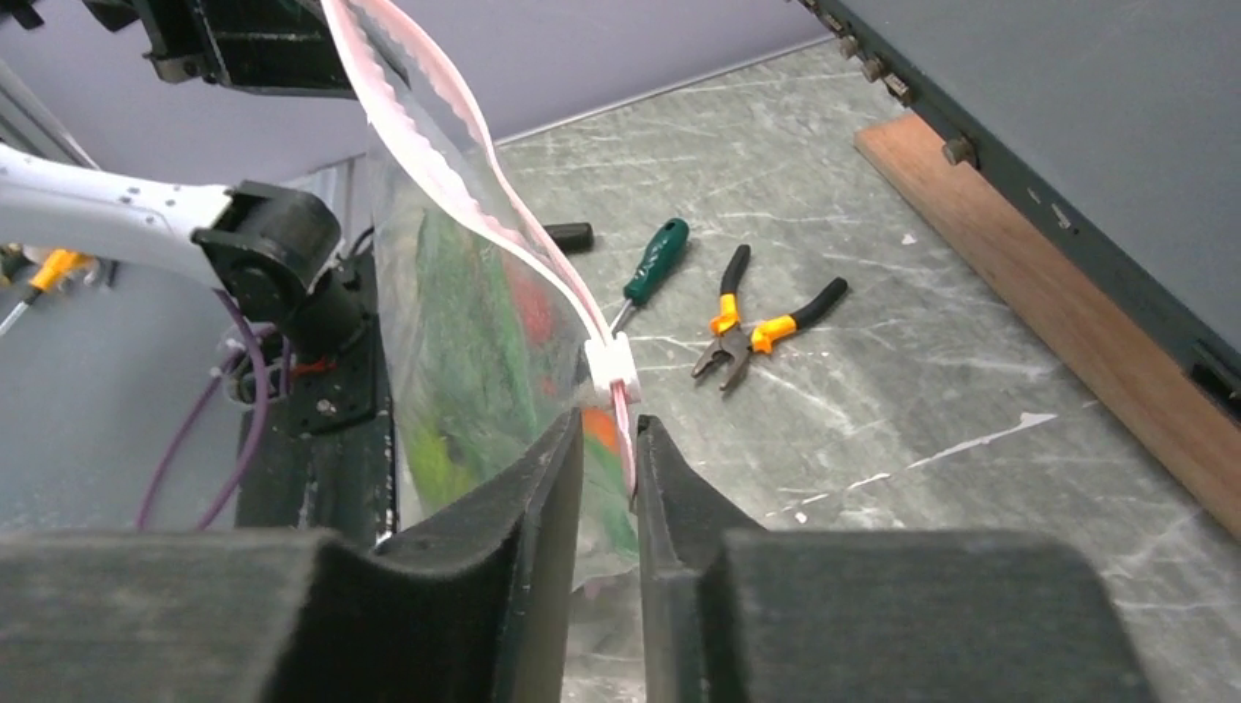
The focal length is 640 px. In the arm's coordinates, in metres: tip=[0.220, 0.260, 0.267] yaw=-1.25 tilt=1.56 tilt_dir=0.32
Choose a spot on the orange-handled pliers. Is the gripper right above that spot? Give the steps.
Orange-handled pliers: at (735, 344)
Where the gripper would land: (707, 680)
Offset right in the picture ≈ 0.037 m
Offset up in the picture ≈ 0.220 m
Picture right, in the arm's axes = (cos(yaw), sin(yaw)) = (cos(-1.25), sin(-1.25)) = (0.315, -0.949)
Picture up, in the arm's axes = (-sin(yaw), cos(yaw)) = (0.949, 0.315)
Move = offset right × picture right + offset up × picture up = 0.037 × (0.315, -0.949) + 0.220 × (0.949, 0.315) = (0.220, 0.034) m
New position = tip + move = (0.220, 0.260) + (0.220, 0.034) = (0.440, 0.294) m
Length of the move = √(0.220² + 0.034²) = 0.223 m
Lined up (within 0.02 m)? 0.223 ≥ 0.02, so no
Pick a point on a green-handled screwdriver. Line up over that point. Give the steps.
Green-handled screwdriver: at (669, 240)
Where the gripper would land: (707, 680)
Offset right in the picture ≈ -0.005 m
Offset up in the picture ≈ 0.330 m
Picture right, in the arm's axes = (cos(yaw), sin(yaw)) = (cos(-1.25), sin(-1.25)) = (0.315, -0.949)
Picture up, in the arm's axes = (-sin(yaw), cos(yaw)) = (0.949, 0.315)
Move = offset right × picture right + offset up × picture up = -0.005 × (0.315, -0.949) + 0.330 × (0.949, 0.315) = (0.312, 0.109) m
New position = tip + move = (0.220, 0.260) + (0.312, 0.109) = (0.532, 0.369) m
Length of the move = √(0.312² + 0.109²) = 0.330 m
Lined up before moving (within 0.02 m)? 0.330 ≥ 0.02, so no
